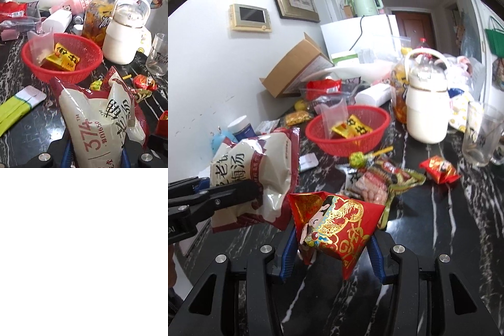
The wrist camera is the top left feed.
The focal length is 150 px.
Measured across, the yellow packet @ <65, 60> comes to 0.061 meters.
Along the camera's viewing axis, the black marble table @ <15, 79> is 0.307 meters out.
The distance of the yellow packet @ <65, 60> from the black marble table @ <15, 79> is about 0.122 meters.
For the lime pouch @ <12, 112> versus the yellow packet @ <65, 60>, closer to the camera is the lime pouch.
